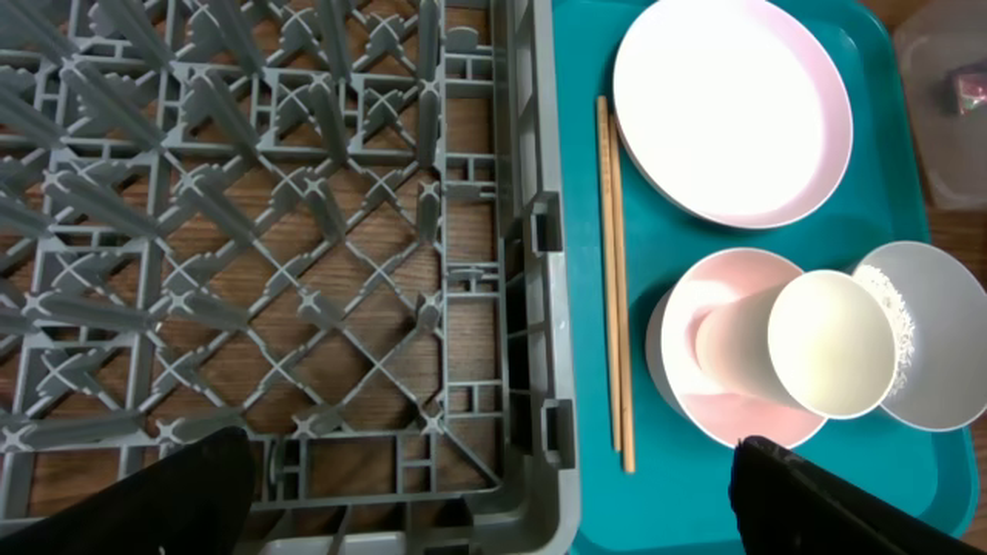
### Distance the end effector must still advance to draw level with the rack @ (232,232)? Use m. Number only.
0.182

### Give me the side offset to the rack @ (232,232), measured from the fingertips. Use m. Number only. Use signs: + is right.
-0.142

